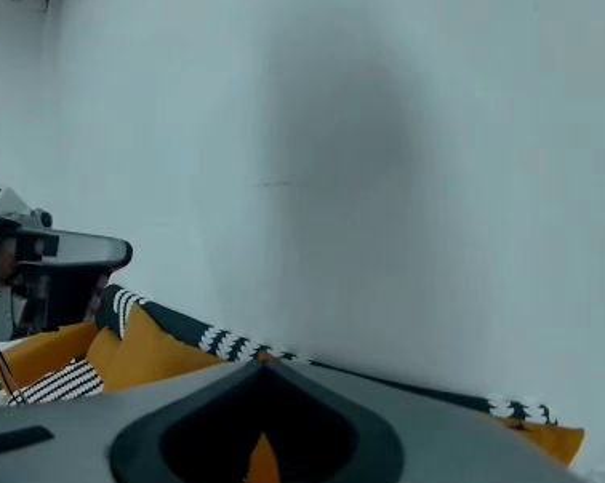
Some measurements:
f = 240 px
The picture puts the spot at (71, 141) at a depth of 35.0 inches.
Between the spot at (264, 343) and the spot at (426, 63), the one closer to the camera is the spot at (426, 63).
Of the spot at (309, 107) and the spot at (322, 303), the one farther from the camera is the spot at (322, 303).
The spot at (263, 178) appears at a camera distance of 18.2 inches.
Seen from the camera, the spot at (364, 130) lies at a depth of 14.0 inches.
